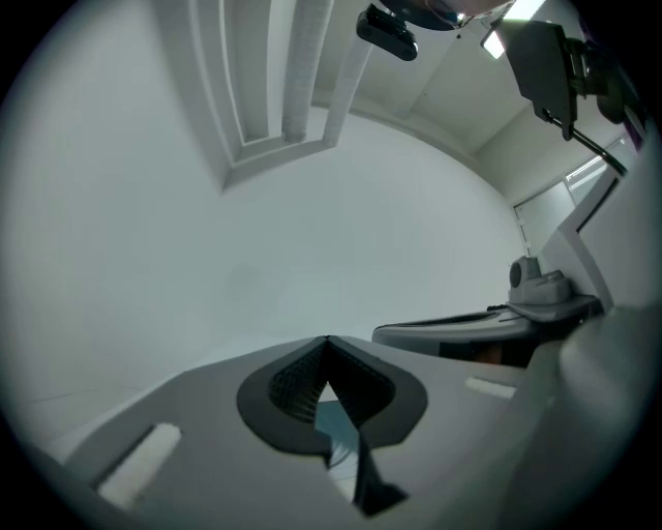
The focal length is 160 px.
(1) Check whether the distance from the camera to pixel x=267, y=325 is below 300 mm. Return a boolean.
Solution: False
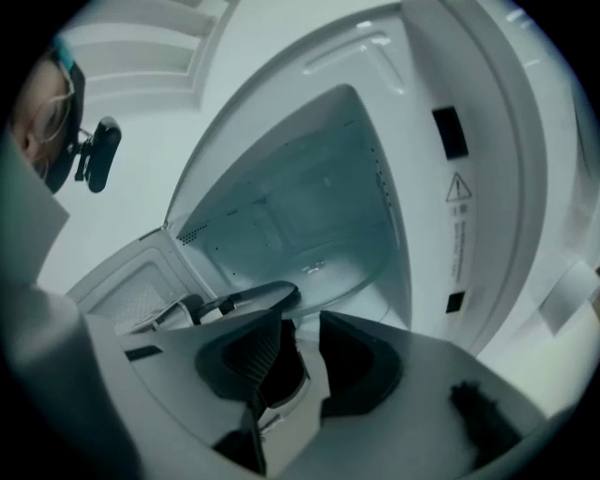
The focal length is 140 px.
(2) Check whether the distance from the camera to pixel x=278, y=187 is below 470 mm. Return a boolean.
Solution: True
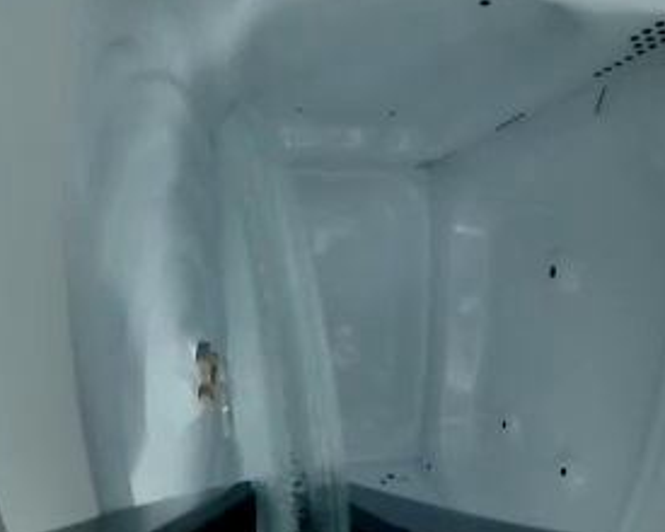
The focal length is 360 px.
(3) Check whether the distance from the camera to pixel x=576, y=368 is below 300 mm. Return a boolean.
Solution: True
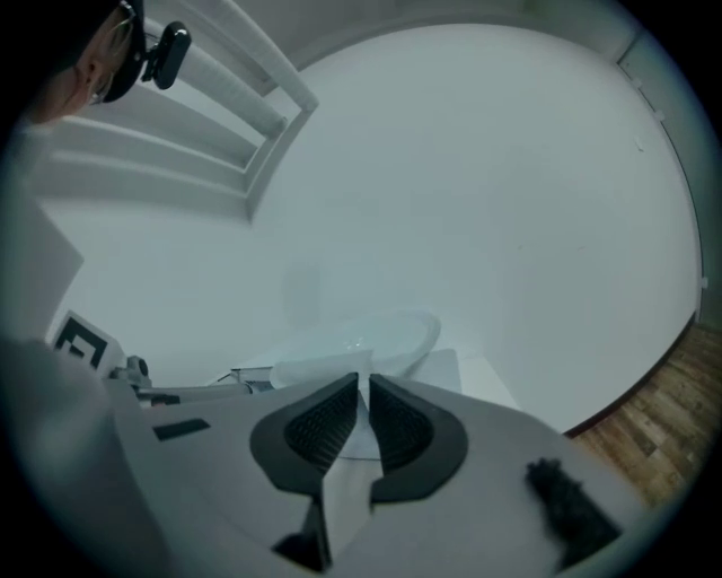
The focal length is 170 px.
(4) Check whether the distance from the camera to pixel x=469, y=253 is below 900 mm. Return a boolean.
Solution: True
